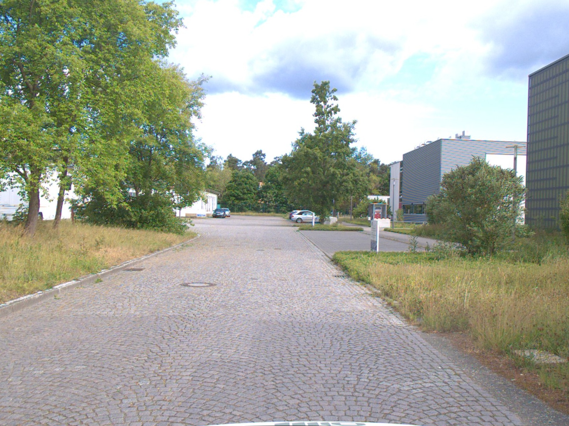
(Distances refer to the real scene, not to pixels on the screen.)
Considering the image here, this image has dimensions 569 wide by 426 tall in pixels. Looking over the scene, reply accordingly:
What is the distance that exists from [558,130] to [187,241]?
22.7 meters

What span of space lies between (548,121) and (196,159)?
2208 centimetres

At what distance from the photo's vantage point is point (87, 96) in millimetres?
19089

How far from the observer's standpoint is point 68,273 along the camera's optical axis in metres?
12.0

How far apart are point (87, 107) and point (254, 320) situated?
12.8m

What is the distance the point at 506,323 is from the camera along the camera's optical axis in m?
6.90

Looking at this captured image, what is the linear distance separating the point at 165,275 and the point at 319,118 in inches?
1819

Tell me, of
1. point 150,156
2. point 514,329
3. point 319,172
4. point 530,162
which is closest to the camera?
point 514,329

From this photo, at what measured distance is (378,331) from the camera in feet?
24.6

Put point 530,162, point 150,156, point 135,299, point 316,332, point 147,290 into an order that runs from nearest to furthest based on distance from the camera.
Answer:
point 316,332, point 135,299, point 147,290, point 150,156, point 530,162

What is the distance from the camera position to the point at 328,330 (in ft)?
24.7

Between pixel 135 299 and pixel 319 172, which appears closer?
pixel 135 299

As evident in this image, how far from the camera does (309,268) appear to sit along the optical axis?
16.9 m

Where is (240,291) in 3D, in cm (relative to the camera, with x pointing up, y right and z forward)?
(-148, -85, 1131)

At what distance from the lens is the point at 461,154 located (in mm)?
58021

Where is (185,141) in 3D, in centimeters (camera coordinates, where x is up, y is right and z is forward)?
(327, -479, 2770)

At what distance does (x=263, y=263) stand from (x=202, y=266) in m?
2.24

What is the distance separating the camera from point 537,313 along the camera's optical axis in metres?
7.27

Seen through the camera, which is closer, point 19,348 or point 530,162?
point 19,348

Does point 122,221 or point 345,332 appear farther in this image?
point 122,221

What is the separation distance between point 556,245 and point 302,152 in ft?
132

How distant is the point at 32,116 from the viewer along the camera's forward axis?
17.3 metres

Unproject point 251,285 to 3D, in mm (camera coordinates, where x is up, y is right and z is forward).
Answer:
(-1483, -715, 12312)
